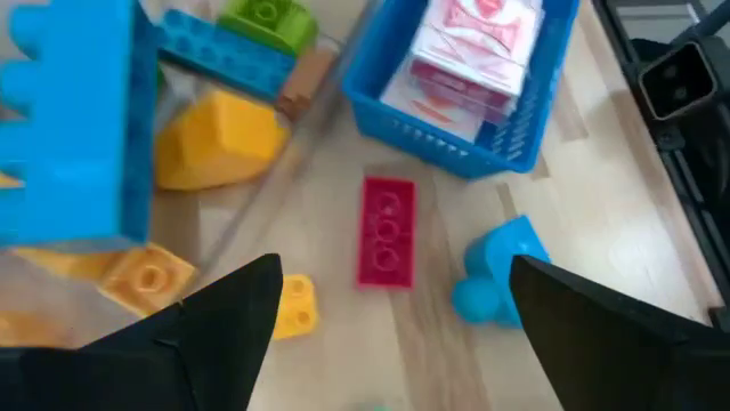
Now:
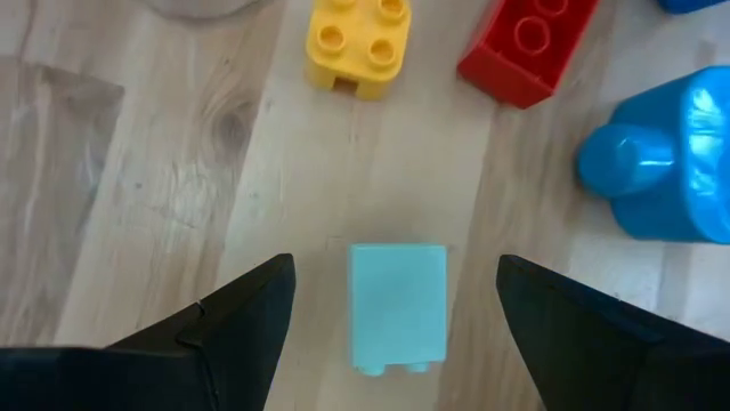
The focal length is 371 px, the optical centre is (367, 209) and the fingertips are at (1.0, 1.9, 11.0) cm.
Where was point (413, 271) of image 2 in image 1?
out of view
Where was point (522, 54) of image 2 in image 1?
[385, 272]
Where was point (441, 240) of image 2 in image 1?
[389, 397]
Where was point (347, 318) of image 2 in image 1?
out of view
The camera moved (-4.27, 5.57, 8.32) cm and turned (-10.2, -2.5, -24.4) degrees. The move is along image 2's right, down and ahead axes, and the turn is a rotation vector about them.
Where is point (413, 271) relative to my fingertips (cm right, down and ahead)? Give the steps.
In image 1: out of view, so can't triangulate
Estimated depth ≈ 12.3 cm
Right of the camera = (x - centre x) · depth / focal length = (413 - 367) · 12.3 / 371 = 1.5 cm
Down from the camera = (y - centre y) · depth / focal length = (271 - 209) · 12.3 / 371 = 2.1 cm
Offset = (right, down, depth) - fingertips = (1.5, 2.1, 12.3) - (1.0, 1.9, 11.0) = (0.5, 0.2, 1.3) cm
Between the fingers? maybe
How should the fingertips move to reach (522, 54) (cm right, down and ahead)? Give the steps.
In image 1: (385, 272)
Lens distortion: small
With the camera's turn undone = (385, 272) rotated by (10.2, 2.5, 24.4) degrees = (387, 213)
Disparity in y = 213 - 54 = 159 px
Pixels from centre = 213 - 209 = 4 px
Depth = (focal length · move down - pixels from centre · move ahead) / disparity = (371 · 5.57 - 4 · 8.32) / 159 = (2066.47 - 33.28) / 159 = 2033.19 / 159 = 12.8 cm
Right of the camera = (x - centre x) · depth / focal length = (522 - 367) · 12.8 / 371 = 5.3 cm
Down from the camera = (y - centre y) · depth / focal length = (54 - 209) · 12.8 / 371 = -5.3 cm
Offset = (right, down, depth) - fingertips = (5.3, -5.3, 12.8) - (1.0, 1.9, 11.0) = (4.3, -7.2, 1.8) cm
Between the fingers? no
